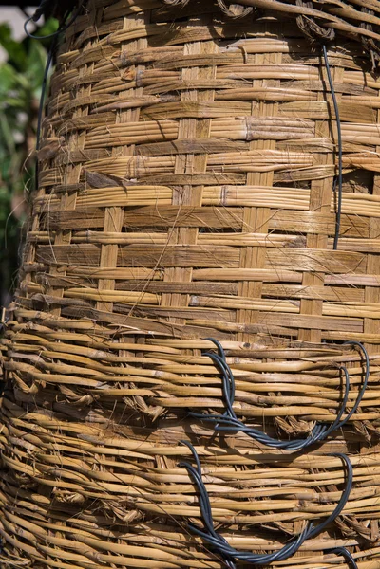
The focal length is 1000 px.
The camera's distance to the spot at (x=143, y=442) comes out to 43.5 in.
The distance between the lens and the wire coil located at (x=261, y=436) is 41.9 in.
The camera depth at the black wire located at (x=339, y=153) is 43.1 in.
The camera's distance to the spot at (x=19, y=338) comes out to 48.1 in.
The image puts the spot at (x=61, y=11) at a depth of 51.1 in.
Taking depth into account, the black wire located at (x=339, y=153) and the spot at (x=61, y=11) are 17.4 in apart.
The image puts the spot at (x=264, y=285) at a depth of 42.8 in.
